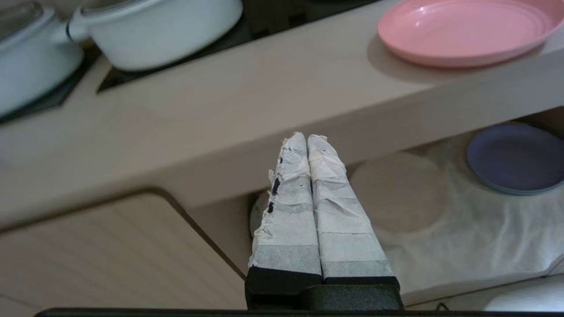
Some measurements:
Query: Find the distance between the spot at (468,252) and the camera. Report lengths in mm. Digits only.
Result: 666
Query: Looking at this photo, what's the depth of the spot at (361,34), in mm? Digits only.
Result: 449
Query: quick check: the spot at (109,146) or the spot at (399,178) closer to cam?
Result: spot at (109,146)
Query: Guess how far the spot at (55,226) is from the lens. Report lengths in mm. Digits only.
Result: 401
